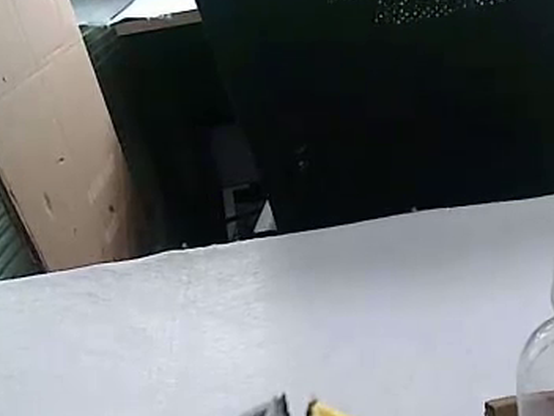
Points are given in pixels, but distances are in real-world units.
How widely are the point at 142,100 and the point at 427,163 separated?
1619 mm

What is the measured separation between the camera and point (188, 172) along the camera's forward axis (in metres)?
2.304

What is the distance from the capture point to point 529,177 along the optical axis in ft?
2.277

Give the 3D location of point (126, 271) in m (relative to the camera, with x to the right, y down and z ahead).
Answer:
(-0.114, 0.049, 0.550)

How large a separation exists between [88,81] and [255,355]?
1553mm

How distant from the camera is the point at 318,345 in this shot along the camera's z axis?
41.2 centimetres

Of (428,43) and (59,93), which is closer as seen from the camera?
(428,43)

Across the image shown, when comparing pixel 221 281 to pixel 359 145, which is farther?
pixel 359 145

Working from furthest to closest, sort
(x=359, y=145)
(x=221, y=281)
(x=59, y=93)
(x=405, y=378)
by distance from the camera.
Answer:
(x=59, y=93), (x=359, y=145), (x=221, y=281), (x=405, y=378)

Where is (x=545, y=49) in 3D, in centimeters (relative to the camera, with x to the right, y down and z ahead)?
(23.1, -13.6, 61.0)

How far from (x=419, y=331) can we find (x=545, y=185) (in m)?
0.361

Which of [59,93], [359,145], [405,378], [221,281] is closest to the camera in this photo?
[405,378]

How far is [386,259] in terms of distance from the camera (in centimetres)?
47.9

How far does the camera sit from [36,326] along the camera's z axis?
51.2 cm

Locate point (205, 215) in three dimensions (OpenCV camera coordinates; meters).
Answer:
(-0.230, 0.024, 2.325)

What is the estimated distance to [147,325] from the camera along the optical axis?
1.562 feet

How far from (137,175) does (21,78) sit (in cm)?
57.4

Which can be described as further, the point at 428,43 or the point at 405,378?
the point at 428,43

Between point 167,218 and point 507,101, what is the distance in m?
1.695

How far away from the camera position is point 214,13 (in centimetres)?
61.6

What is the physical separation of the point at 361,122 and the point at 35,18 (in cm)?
115.3

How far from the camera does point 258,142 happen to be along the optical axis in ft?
2.342

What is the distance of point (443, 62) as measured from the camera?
2.054 ft
